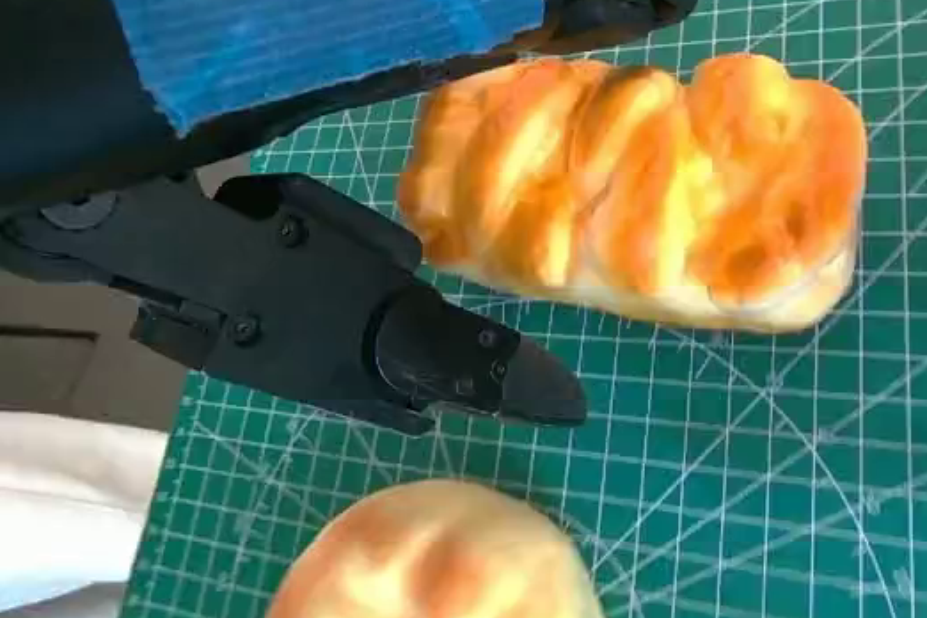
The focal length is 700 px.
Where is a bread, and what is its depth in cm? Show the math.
Position in the image: (434, 567)
Edge pixels: (292, 567), (583, 567)
Size in pixels = 583 - 292 = 291 px
Real size: about 6.2 cm
Distance = focal length * real size / size in pixels = 700 * 6.2 / 291 = 14.9 cm
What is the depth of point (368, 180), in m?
0.233
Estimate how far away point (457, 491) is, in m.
0.155
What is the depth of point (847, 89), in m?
0.184
